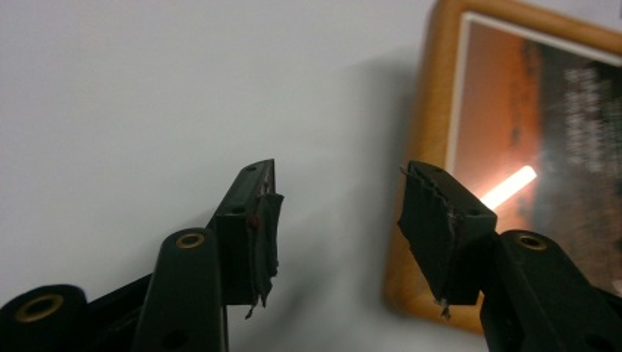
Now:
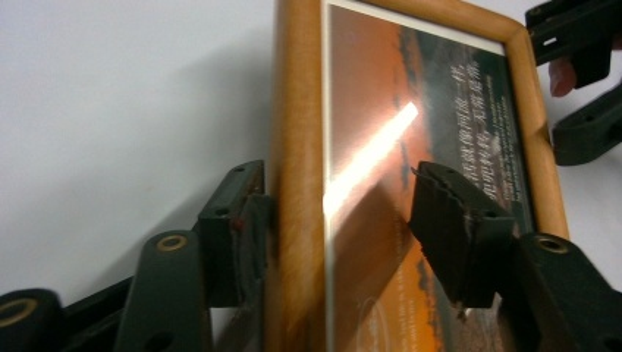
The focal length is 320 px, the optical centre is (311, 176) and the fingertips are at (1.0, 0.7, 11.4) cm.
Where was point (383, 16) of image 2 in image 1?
[513, 31]
